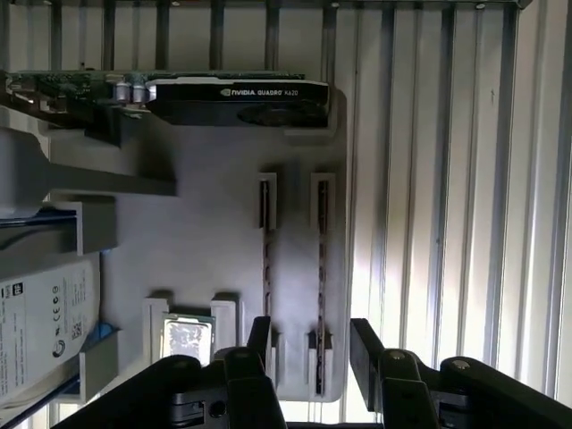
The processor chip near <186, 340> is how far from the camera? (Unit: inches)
Approximately 9.4in.
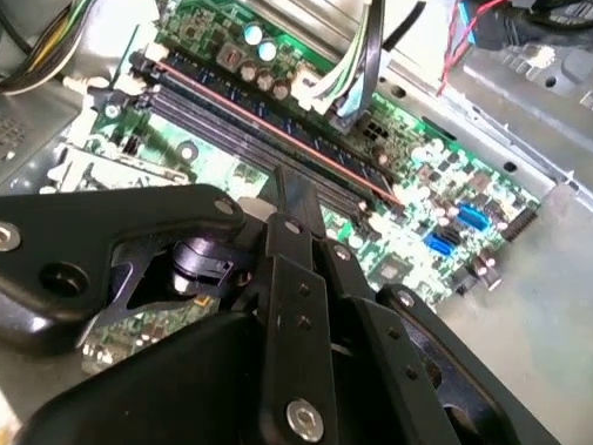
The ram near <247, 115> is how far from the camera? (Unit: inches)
Approximately 8.3in.
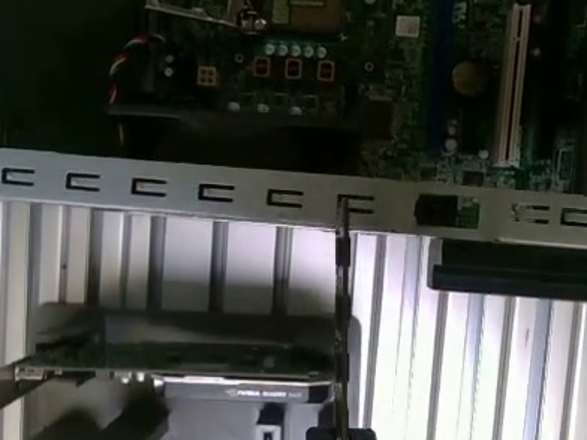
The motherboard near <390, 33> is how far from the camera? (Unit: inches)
Approximately 13.5in.
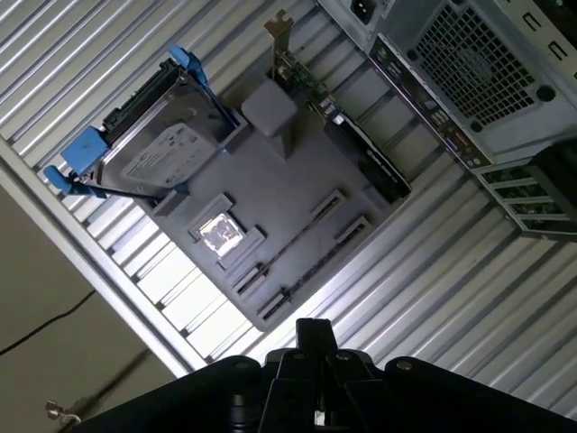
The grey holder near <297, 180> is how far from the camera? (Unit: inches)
Approximately 14.4in.
